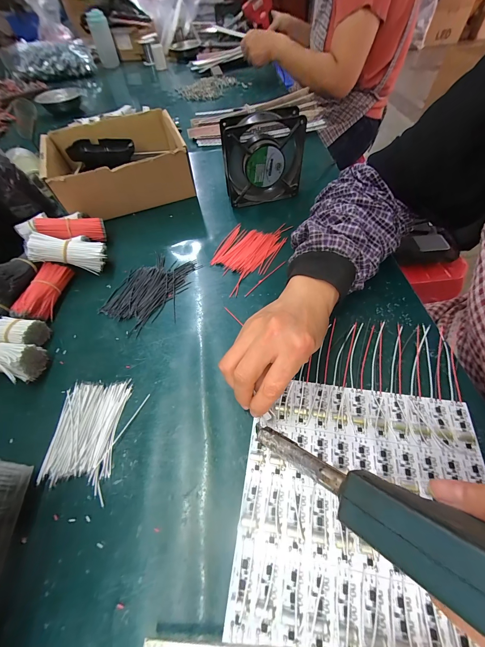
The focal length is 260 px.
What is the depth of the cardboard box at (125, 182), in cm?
45.8
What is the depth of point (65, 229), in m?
0.37
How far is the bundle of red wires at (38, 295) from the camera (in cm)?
33.9
